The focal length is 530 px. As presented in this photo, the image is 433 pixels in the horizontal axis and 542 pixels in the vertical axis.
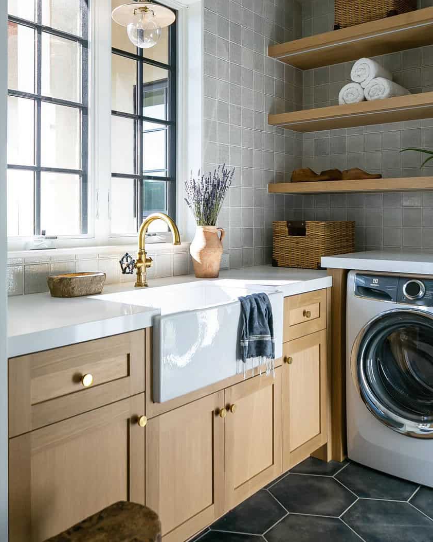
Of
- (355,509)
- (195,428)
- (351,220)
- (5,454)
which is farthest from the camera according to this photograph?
(351,220)

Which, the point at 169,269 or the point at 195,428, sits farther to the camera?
the point at 169,269

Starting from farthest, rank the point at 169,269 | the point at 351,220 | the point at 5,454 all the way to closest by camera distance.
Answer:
the point at 351,220
the point at 169,269
the point at 5,454

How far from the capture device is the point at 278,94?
331 cm

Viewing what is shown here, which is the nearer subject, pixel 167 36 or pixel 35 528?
pixel 35 528

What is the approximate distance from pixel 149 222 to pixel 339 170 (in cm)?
149

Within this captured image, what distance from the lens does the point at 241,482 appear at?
2083 millimetres

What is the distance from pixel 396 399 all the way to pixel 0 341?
1.88 metres

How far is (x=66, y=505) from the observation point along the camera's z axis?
1431 millimetres

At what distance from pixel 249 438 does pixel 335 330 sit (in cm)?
81

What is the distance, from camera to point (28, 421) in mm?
1321

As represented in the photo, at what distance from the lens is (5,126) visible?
3.97 feet

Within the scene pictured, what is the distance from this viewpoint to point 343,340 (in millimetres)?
2652

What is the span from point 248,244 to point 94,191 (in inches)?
41.6

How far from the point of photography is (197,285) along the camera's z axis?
2.41 meters

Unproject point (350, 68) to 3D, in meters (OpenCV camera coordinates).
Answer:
(0.84, -1.26, 3.31)

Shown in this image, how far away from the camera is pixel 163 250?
2624 mm

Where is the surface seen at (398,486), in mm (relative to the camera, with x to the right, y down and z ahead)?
(833, 983, 2438)

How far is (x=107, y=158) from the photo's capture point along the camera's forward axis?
246cm

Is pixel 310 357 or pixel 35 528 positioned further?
pixel 310 357

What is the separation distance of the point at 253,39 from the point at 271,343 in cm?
194

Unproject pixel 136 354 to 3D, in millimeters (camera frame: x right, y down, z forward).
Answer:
(-246, 254, 1608)

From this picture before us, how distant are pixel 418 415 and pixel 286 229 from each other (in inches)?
49.4
